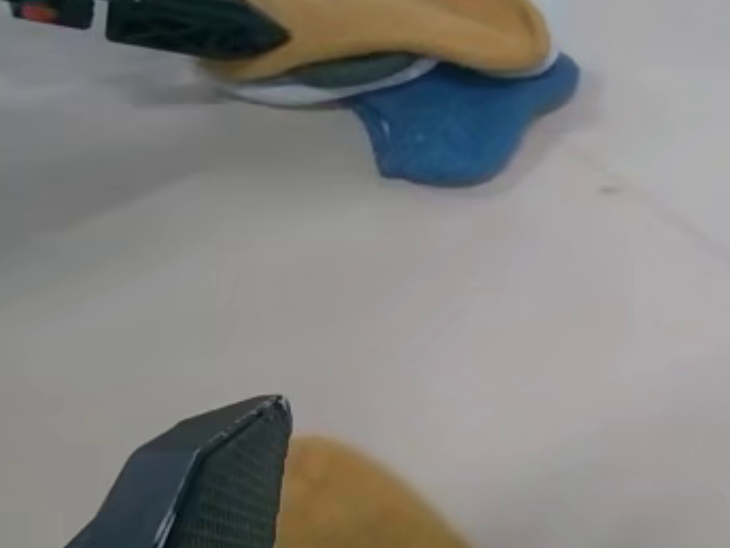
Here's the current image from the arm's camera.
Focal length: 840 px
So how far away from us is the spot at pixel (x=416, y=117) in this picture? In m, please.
0.362 m
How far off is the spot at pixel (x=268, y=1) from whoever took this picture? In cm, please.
37.9 cm
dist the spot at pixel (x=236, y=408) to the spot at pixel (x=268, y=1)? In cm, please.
31.2 cm
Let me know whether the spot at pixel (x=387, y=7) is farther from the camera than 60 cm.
no
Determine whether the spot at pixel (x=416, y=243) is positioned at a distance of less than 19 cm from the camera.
no
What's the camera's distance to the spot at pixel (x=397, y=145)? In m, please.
0.348 m
